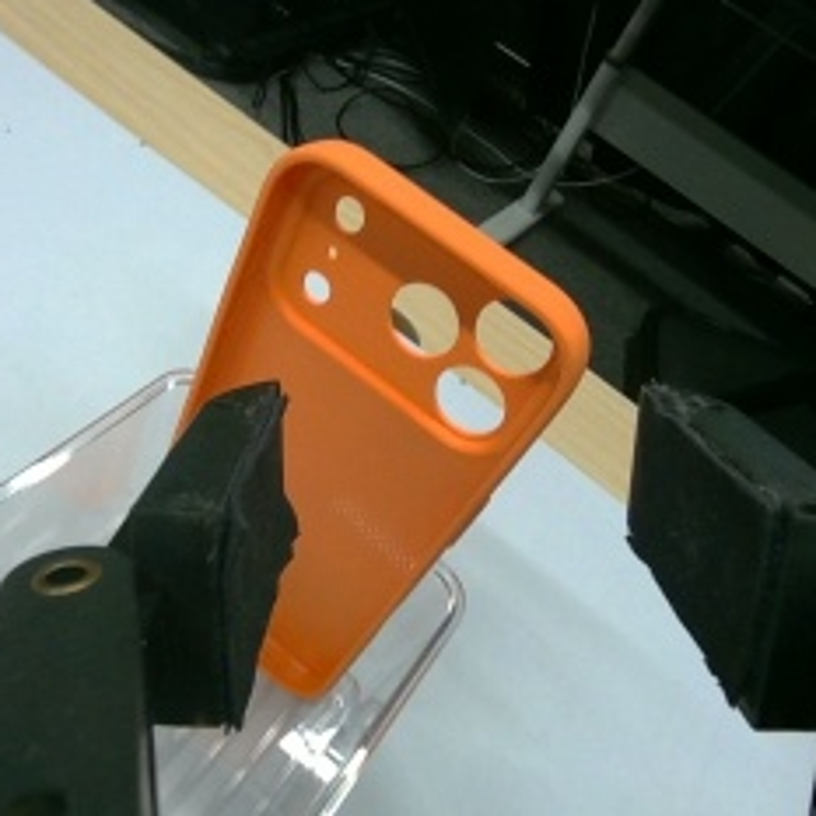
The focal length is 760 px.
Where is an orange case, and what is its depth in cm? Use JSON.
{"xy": [397, 471], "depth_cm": 17.6}
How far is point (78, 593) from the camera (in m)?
0.06
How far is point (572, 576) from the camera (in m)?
0.30
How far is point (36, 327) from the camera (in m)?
0.29
